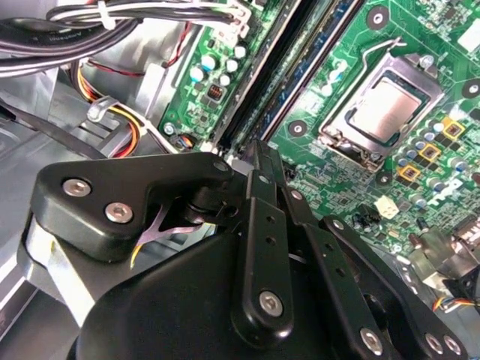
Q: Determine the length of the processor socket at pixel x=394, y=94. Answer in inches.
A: around 2.8 in
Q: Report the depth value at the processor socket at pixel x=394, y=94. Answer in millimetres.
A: around 175 mm
